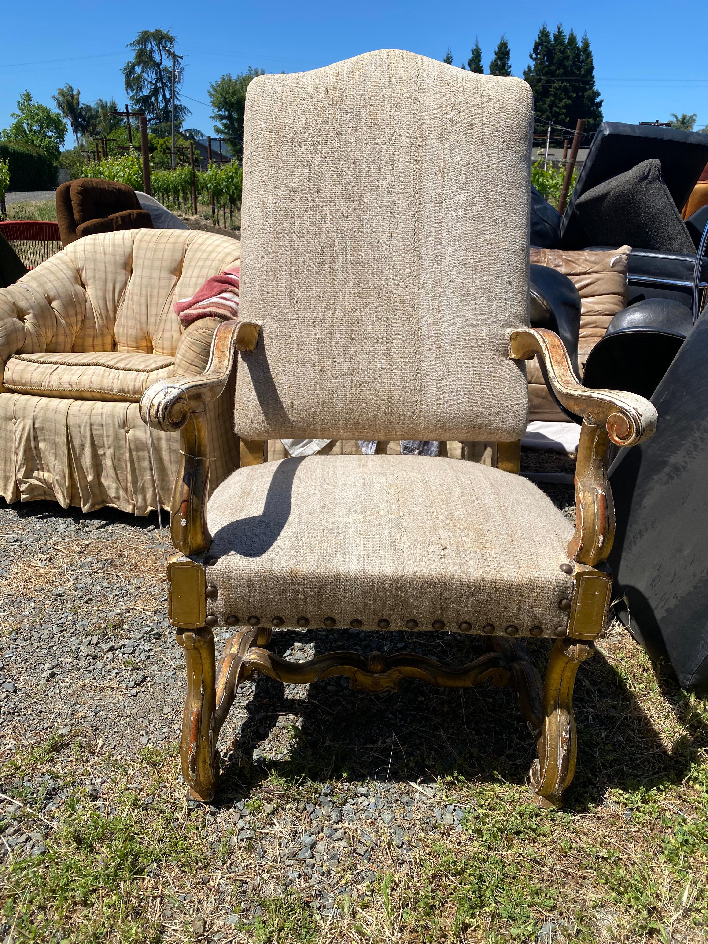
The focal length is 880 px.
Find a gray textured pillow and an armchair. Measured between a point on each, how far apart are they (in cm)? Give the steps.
Gray textured pillow: at (634, 212), depth ≈ 327.9 cm
Armchair: at (390, 384), depth ≈ 167.8 cm
Gap across the image ≈ 125.9 cm
Depth gap = 327.9 - 167.8 = 160.1 cm
Straight-line distance = sqrt(gap across the image^2 + depth gap^2) = sqrt(125.9^2 + 160.1^2) = 203.7 cm
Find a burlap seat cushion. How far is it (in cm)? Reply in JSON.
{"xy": [388, 546], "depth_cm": 134.0}
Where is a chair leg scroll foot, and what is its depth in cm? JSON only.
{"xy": [199, 716], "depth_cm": 142.4}
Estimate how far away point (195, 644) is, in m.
1.383
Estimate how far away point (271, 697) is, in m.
1.739
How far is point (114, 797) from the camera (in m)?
1.481
